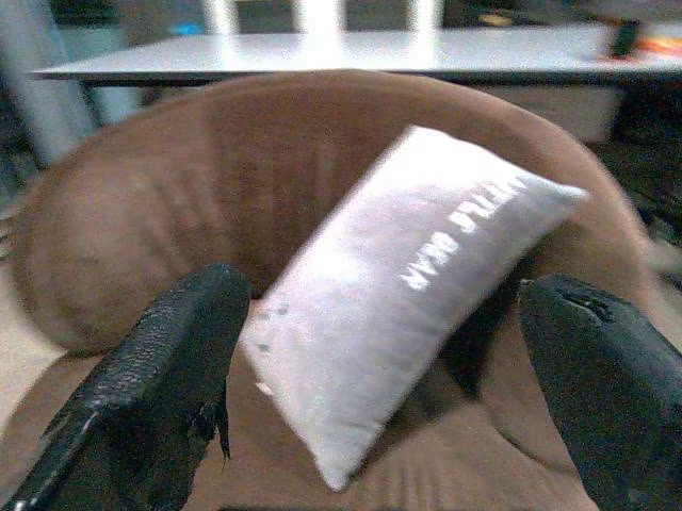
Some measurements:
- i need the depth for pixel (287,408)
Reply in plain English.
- The camera is separated from pixel (287,408) by 51.2 centimeters.
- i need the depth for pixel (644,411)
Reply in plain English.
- The camera is separated from pixel (644,411) by 6.3 centimeters.
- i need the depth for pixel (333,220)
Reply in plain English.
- The camera is separated from pixel (333,220) by 56.4 centimeters.
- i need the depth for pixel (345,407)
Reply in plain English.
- The camera is separated from pixel (345,407) by 46.9 centimeters.
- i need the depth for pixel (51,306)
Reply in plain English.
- The camera is separated from pixel (51,306) by 61.9 centimeters.
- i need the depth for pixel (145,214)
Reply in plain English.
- The camera is separated from pixel (145,214) by 67.5 centimeters.
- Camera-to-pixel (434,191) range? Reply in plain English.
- Looking through the camera, pixel (434,191) is about 47.7 centimeters away.
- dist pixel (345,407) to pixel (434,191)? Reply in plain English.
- Measured in 3D, the distance from pixel (345,407) to pixel (434,191) is 25.5 centimeters.
